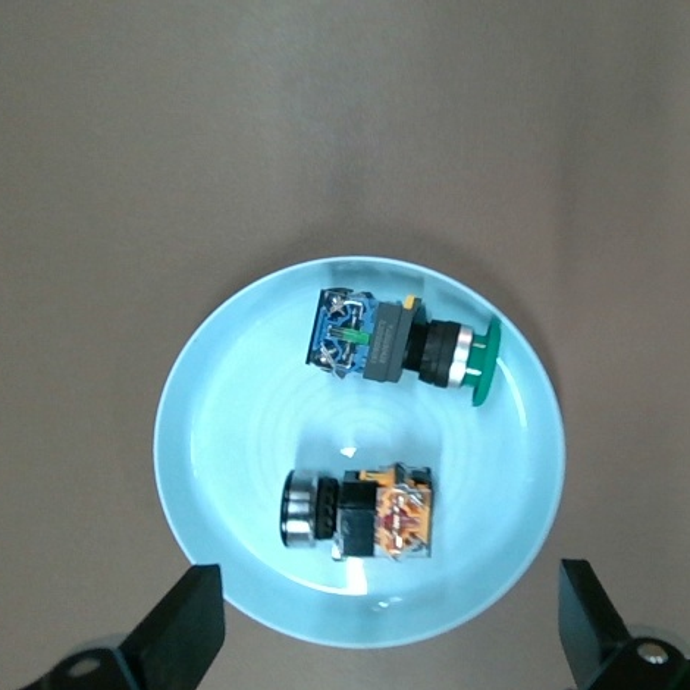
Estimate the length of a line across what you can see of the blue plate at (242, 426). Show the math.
Actual size: about 18.5 cm
Opposite edges: (217, 310), (503, 595)
Size in the image = sqrt((503 - 217)^2 + (595 - 310)^2) = 404 px
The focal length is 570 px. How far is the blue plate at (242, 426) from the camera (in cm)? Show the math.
Depth = focal length * actual size / size in the image = 570 * 18.5 / 404 = 26.1 cm
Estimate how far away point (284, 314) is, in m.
0.260
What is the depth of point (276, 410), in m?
0.270
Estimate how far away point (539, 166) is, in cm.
25.4
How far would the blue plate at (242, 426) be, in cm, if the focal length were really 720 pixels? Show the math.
Depth = focal length * actual size / size in the image = 720 * 18.5 / 404 = 33.0 cm
